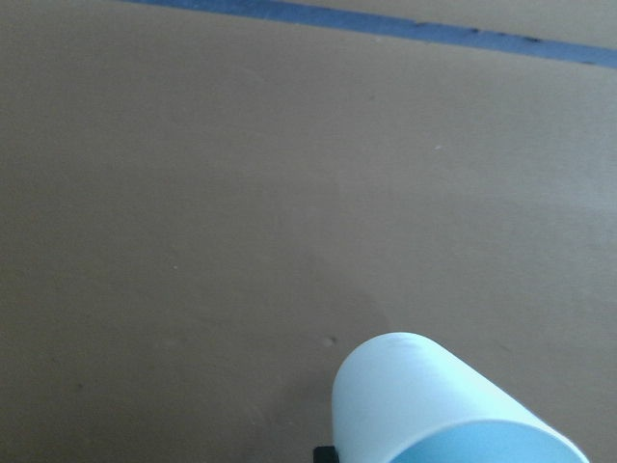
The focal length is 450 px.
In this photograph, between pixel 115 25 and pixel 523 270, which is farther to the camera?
pixel 523 270

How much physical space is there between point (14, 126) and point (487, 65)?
0.779ft

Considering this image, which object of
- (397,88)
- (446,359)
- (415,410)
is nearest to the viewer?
(415,410)

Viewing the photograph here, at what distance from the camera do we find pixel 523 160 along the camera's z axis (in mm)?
240

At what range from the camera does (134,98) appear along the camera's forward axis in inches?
8.52

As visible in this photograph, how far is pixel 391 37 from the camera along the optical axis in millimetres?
231

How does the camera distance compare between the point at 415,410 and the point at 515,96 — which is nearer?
the point at 415,410

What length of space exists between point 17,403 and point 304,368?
0.448 ft

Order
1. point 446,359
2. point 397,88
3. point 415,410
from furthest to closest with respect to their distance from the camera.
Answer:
point 397,88 → point 446,359 → point 415,410

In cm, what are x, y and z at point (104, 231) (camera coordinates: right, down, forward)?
(-9.8, -0.1, 21.5)

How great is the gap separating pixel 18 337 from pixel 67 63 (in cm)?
13.2

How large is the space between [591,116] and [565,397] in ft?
0.507

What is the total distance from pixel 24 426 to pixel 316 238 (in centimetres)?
16.5

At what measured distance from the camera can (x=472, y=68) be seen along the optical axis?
23.6cm

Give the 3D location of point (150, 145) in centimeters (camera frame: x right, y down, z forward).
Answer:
(-7.7, -4.3, 21.7)

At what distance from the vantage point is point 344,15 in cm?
22.8

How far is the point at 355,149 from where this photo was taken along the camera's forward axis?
229 millimetres

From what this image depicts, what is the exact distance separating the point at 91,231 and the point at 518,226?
0.218m

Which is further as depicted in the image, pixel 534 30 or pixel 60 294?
pixel 534 30

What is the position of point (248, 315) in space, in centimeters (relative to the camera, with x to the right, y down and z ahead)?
(-3.0, 4.1, 22.3)

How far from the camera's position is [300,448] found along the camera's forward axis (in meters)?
0.227

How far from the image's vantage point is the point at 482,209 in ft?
0.779

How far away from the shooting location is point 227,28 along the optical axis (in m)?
0.221
